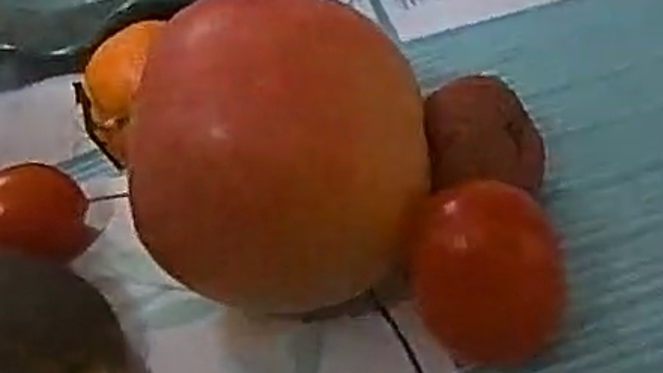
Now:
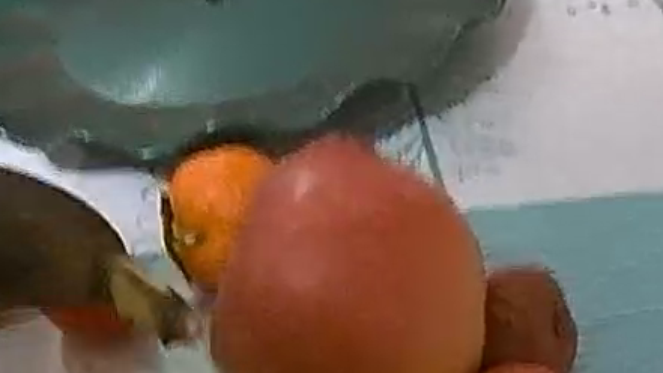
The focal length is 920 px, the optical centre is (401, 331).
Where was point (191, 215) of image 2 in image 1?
[109, 99]
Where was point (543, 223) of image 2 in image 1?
[498, 38]
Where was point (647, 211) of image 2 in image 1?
[609, 8]
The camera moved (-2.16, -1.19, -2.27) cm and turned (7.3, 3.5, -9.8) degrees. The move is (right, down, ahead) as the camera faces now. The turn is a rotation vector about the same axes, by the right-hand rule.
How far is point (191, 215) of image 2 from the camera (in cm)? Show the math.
Match in image 1: (109, 99)
Lens distortion: too large to triangulate
Depth by eye: about 24.2 cm
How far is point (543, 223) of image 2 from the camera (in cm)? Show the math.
Match in image 1: (498, 38)
Lens distortion: too large to triangulate
Depth by eye: about 28.1 cm
